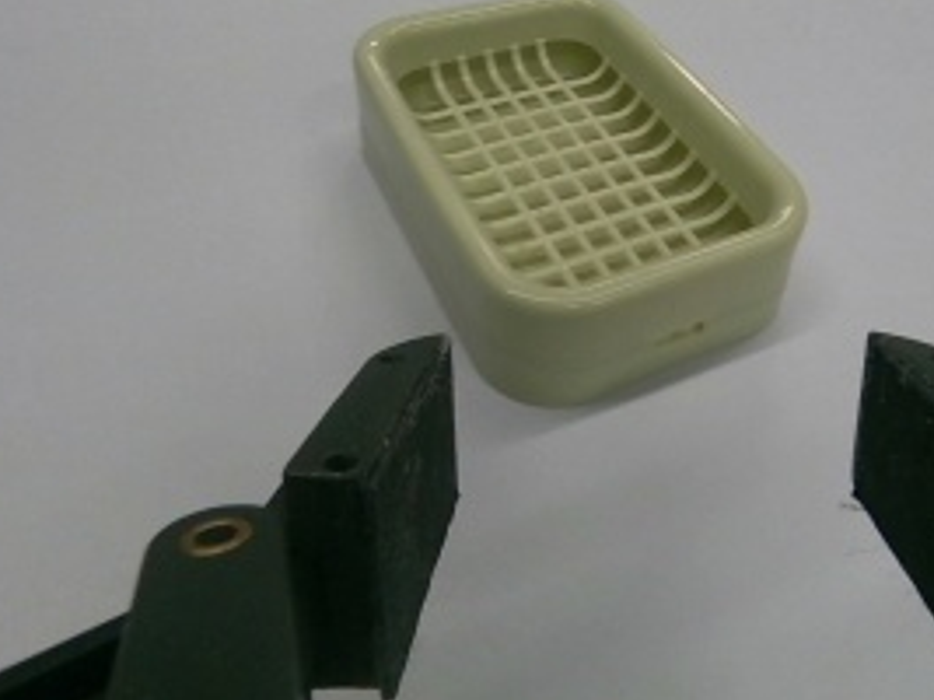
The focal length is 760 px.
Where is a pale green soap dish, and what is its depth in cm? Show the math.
Location: (599, 211)
Edges: (420, 254), (715, 102)
Span in pixels = sqrt((715 - 420)^2 + (254 - 102)^2) = 332 px
Real span: about 8.8 cm
Distance = focal length * real span / span in pixels = 760 * 8.8 / 332 = 20.1 cm
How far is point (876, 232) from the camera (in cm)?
22.5
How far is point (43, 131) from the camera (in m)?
0.23
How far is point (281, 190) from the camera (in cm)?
21.6
